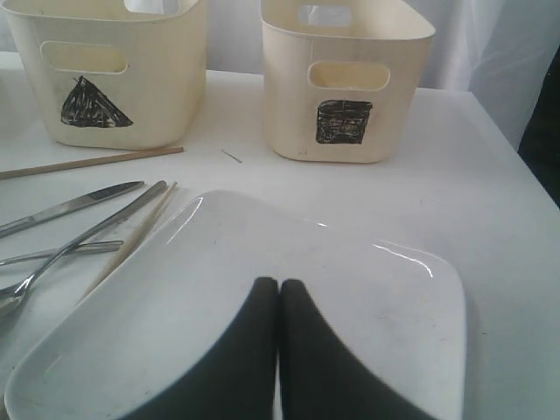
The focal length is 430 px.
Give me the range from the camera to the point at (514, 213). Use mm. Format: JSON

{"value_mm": 443}

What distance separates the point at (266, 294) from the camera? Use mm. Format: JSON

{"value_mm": 103}

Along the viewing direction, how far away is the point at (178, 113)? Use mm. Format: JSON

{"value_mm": 508}

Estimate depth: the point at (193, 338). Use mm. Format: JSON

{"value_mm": 306}

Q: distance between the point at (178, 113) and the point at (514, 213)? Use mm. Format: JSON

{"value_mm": 382}

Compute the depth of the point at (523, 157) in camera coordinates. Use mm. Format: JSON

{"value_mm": 814}

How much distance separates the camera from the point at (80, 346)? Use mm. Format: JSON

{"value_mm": 293}

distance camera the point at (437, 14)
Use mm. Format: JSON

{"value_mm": 716}

